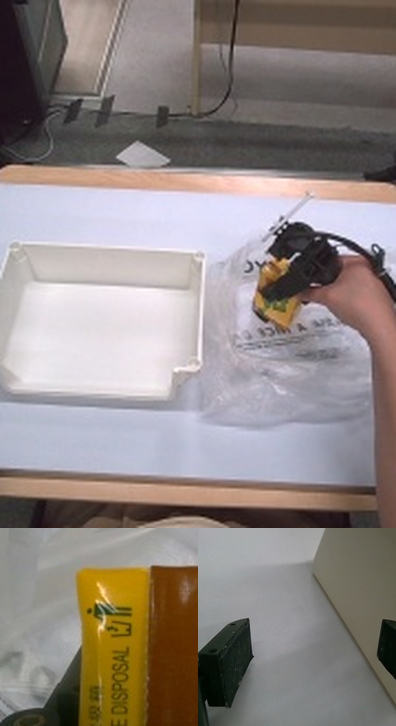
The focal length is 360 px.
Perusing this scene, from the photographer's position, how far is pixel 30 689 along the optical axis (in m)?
0.162

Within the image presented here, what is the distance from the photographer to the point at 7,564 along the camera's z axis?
0.532 feet

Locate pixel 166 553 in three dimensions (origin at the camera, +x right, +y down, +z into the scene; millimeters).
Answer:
(30, -33, 159)

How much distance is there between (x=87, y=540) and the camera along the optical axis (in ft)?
0.541

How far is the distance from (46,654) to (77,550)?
48mm

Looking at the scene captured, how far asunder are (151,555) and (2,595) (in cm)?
6.7

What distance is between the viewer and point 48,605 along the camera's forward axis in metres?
0.165

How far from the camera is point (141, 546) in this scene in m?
0.162

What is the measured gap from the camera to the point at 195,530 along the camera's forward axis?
0.511ft

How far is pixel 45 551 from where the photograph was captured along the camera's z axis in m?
0.166

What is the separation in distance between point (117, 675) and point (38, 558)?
0.363ft

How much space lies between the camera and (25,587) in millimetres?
166

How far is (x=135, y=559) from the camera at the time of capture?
0.162 metres

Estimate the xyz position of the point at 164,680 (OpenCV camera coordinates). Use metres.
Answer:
(0.012, 0.010, 0.063)

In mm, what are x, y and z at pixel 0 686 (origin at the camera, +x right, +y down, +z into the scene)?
(-41, 26, 164)
